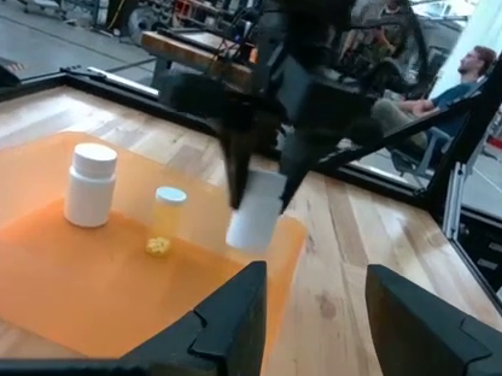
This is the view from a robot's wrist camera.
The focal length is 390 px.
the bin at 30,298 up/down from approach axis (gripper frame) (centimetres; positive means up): -8
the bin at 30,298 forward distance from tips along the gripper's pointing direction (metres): 0.11
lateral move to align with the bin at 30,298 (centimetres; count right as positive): -17
